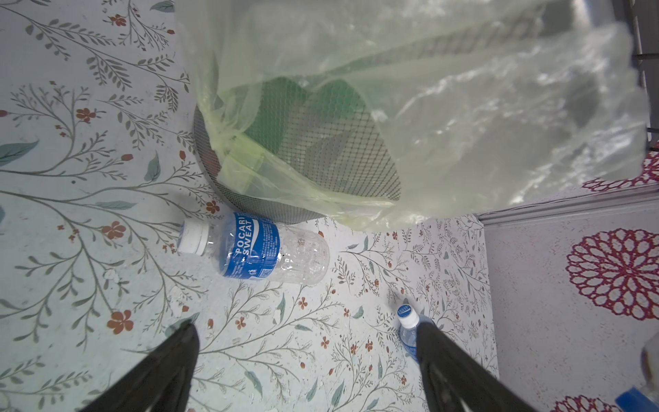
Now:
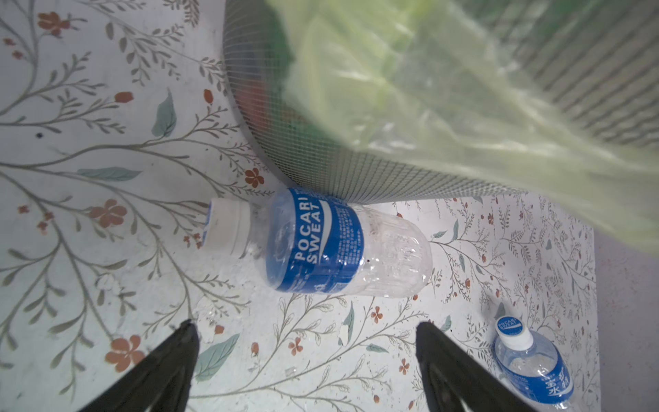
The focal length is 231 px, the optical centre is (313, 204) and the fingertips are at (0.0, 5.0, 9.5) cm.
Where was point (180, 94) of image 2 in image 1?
[164, 154]
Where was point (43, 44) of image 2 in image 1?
[78, 127]
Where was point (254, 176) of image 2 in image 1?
[213, 206]
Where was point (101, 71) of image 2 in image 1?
[113, 142]
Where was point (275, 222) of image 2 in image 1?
[224, 233]
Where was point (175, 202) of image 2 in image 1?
[158, 223]
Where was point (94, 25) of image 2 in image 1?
[111, 114]
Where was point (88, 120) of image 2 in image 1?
[104, 172]
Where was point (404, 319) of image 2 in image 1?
[324, 307]
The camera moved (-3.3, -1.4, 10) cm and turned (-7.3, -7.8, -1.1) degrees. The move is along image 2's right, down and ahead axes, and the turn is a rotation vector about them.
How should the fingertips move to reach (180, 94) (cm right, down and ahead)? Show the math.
In image 1: (164, 154)
Lens distortion: small
Without the rotation = (164, 154) rotated by (7.3, 7.8, 1.1) degrees = (202, 125)
Disparity in y = 125 - 94 = 31 px
Pixels from centre = 125 - 204 = -79 px
Depth = (focal length · move down - pixels from centre · move ahead) / disparity = (231 · (-1.4) - (-79) · 10) / 31 = (-323.4 - (-790)) / 31 = 466.6 / 31 = 15.1 cm
Right of the camera ≈ -8.7 cm
Down from the camera ≈ -6.7 cm
From the fingertips = (right, down, depth) - fingertips = (-8.7, -6.7, 15.1) - (0.0, 5.0, 9.5) = (-8.7, -11.7, 5.6) cm
Between the fingers? no
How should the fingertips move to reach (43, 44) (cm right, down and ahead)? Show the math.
In image 1: (78, 127)
Lens distortion: small
Without the rotation = (78, 127) rotated by (7.3, 7.8, 1.1) degrees = (127, 100)
Disparity in x = 127 - 43 = 84 px
Pixels from centre = 127 - 313 = -186 px
Depth = (focal length · move right - pixels from centre · move ahead) / disparity = (231 · (-3.3) - (-186) · 10) / 84 = (-762.3 - (-1860)) / 84 = 1097.7 / 84 = 13.1 cm
Right of the camera ≈ -15.4 cm
Down from the camera ≈ -8.6 cm
From the fingertips = (right, down, depth) - fingertips = (-15.4, -8.6, 13.1) - (0.0, 5.0, 9.5) = (-15.4, -13.6, 3.6) cm
Between the fingers? no
